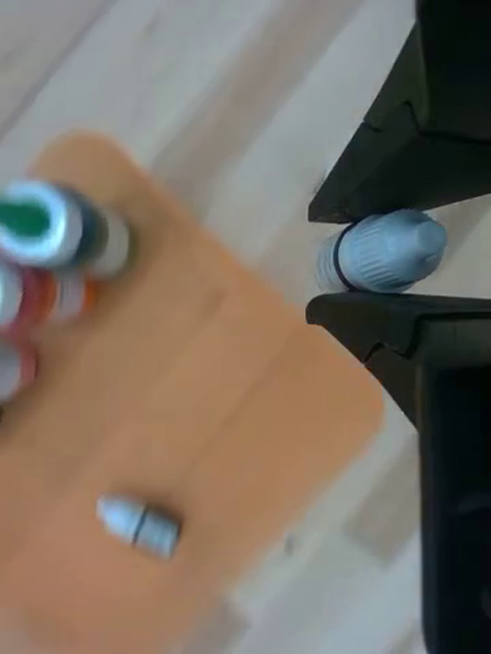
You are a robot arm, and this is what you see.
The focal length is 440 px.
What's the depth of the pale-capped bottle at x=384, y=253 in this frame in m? 0.085 metres.
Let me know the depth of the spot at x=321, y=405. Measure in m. 0.262 metres.
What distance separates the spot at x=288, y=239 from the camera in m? 0.254 metres.
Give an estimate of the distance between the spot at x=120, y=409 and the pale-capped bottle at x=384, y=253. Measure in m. 0.211 metres.
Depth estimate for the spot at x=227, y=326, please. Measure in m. 0.257 metres.
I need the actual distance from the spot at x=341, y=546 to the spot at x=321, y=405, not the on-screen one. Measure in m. 0.086 metres.
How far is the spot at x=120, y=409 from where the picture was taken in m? 0.261 metres.
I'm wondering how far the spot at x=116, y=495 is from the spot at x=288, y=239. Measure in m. 0.179 metres.
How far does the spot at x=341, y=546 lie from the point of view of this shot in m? 0.270 metres.
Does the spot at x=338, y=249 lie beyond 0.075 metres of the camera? Yes.
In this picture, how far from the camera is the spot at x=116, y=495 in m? 0.265 metres.
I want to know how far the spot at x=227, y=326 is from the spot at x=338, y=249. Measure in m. 0.162 metres.
